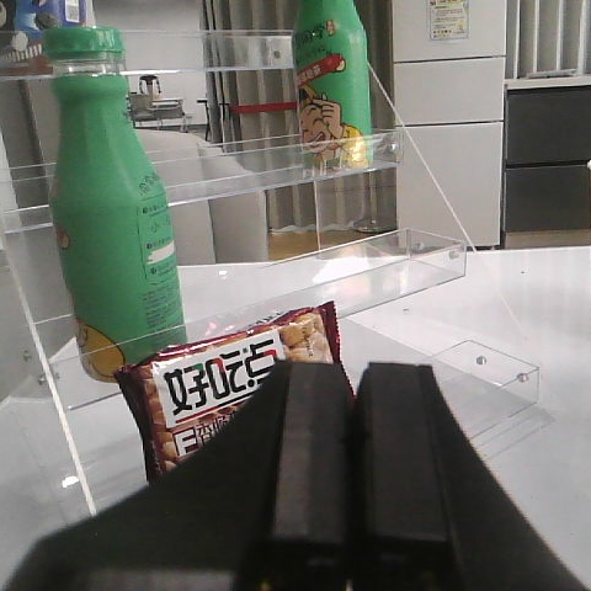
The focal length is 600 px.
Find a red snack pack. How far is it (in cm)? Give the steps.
Pixel: (182, 393)
Endpoints: (137, 423), (337, 337)
Span in pixels = √((337 - 137)² + (423 - 337)²) = 218 px
Real span ≈ 13.3 cm
Distance from the camera = focal length × real span / span in pixels = 600 × 13.3 / 218 = 36.6 cm
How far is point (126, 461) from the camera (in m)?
0.46
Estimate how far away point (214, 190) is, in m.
0.45
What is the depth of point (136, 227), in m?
0.35
